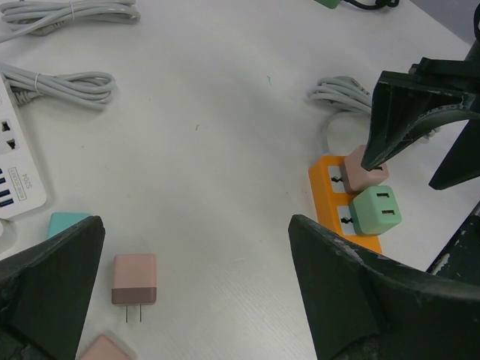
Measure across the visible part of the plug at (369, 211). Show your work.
Real span ~ 4.7 cm
Edge pixels: (351, 218), (397, 203)
Span in the image = sqrt((397 - 351)**2 + (218 - 203)**2) = 48 px
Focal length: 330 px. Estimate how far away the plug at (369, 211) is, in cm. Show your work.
Depth = focal length * real span / span in the image = 330 * 4.7 / 48 = 32.3 cm
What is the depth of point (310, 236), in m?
0.12
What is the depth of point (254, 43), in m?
0.48
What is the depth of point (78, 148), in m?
0.38
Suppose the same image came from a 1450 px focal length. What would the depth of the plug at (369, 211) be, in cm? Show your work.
Depth = focal length * real span / span in the image = 1450 * 4.7 / 48 = 142.0 cm
